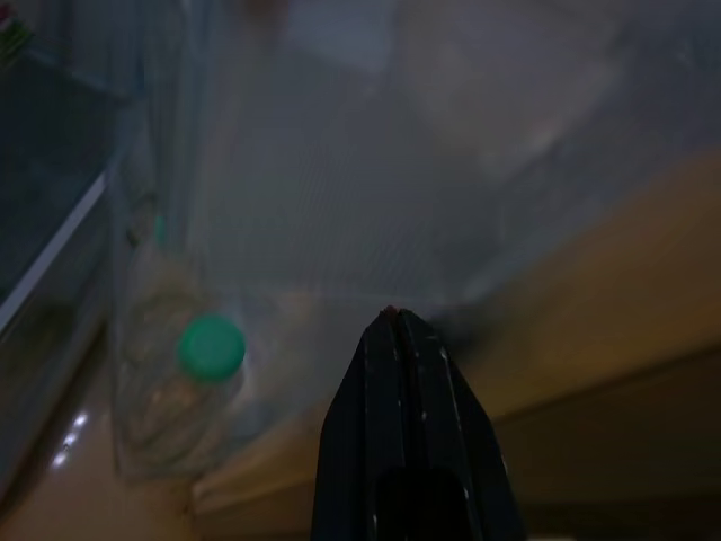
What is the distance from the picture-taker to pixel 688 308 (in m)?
0.075

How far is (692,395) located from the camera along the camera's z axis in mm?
69

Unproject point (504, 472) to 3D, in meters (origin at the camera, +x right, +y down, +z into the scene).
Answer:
(0.018, 0.025, 0.056)

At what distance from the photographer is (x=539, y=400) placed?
0.085m

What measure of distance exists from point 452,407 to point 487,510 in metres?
0.021

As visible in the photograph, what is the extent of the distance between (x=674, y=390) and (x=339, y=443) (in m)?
0.053

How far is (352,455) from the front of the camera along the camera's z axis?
69mm

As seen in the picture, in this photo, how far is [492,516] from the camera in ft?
0.182

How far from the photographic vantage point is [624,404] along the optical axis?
0.075m

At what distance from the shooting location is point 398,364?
7.8cm

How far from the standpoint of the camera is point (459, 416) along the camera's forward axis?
75mm

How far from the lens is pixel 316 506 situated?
0.063m

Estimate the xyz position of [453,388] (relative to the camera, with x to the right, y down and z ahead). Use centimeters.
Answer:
(1.4, 1.7, 6.7)

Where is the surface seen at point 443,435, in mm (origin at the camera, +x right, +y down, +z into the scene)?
(13, 26, 71)

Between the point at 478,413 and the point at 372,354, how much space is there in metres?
0.020
